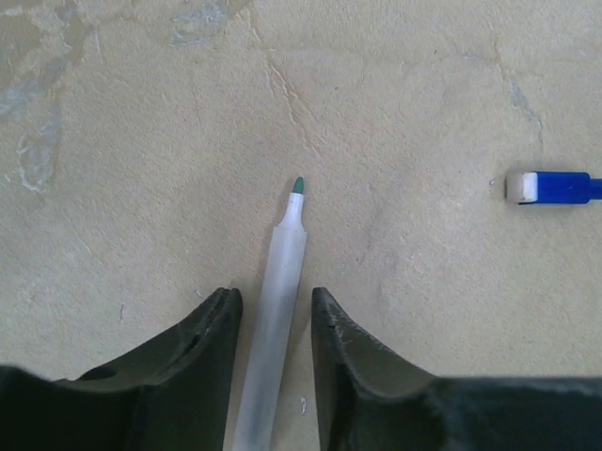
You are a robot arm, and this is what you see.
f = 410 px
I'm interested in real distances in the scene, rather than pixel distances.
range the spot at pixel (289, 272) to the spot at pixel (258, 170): 40 millimeters
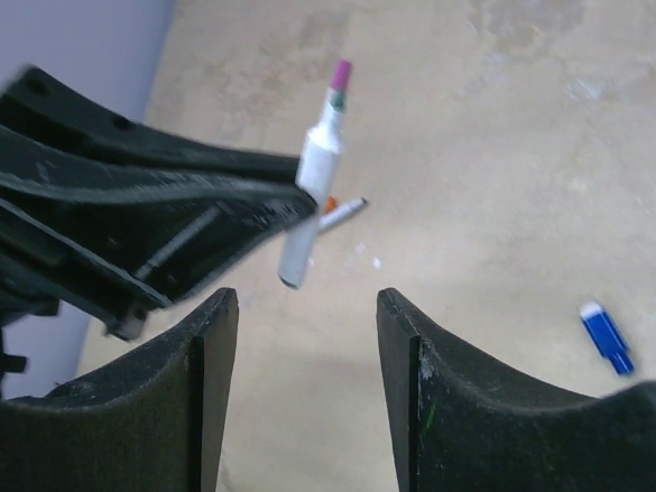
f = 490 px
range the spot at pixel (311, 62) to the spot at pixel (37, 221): 383 millimeters
